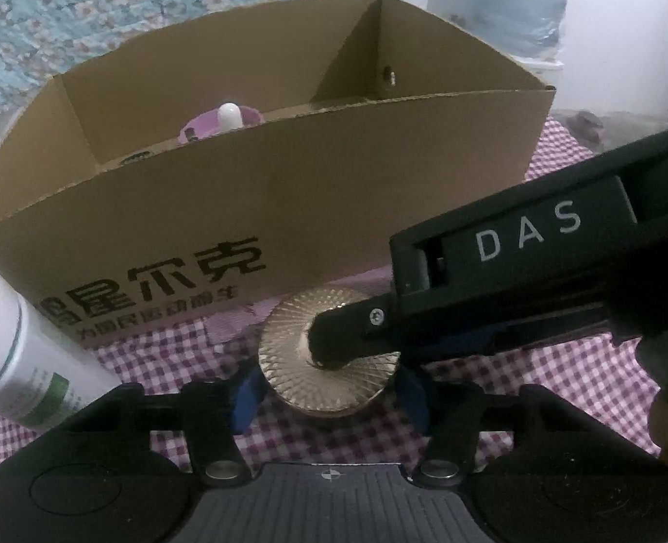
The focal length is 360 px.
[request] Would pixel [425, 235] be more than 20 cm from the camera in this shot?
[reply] No.
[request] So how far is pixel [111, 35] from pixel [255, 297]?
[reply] 87.0 cm.
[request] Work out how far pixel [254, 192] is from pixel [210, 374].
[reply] 9.6 cm.
